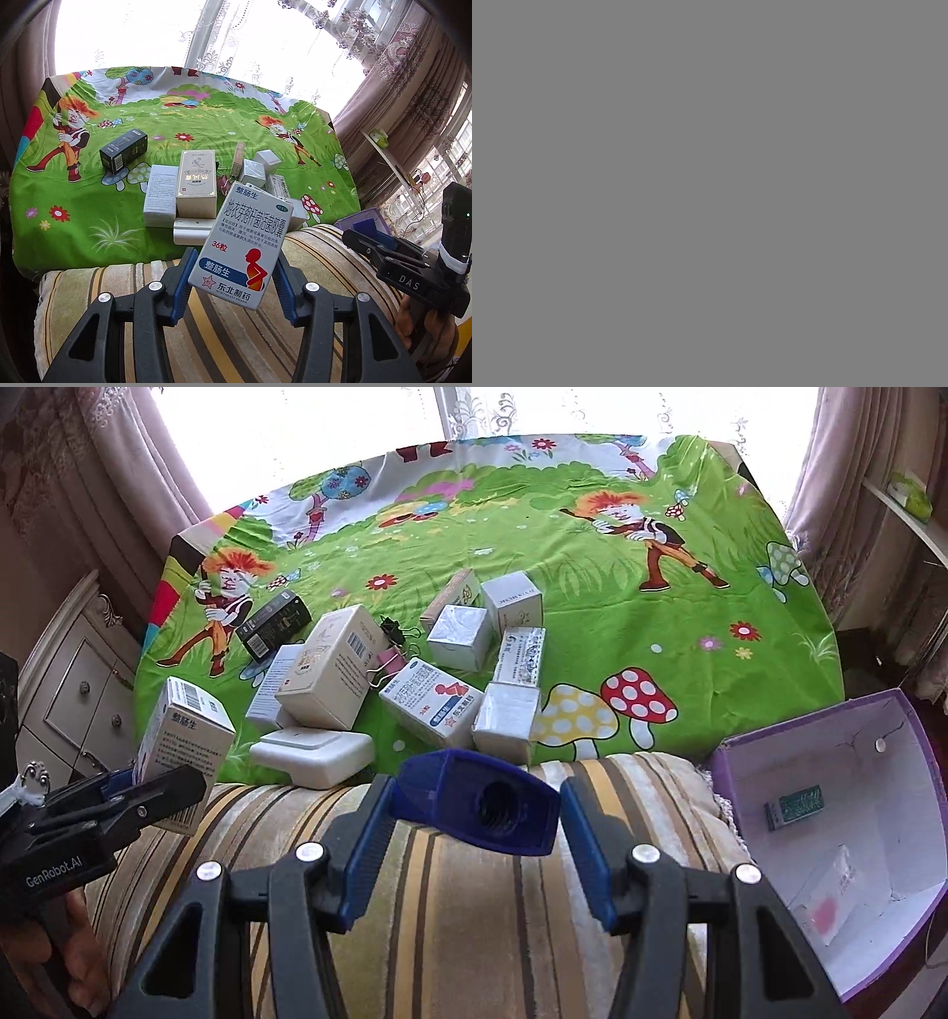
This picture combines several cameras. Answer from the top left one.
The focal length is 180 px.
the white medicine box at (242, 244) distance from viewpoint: 0.095 m
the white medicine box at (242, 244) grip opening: 0.039 m
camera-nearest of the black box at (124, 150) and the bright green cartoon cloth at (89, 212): the bright green cartoon cloth
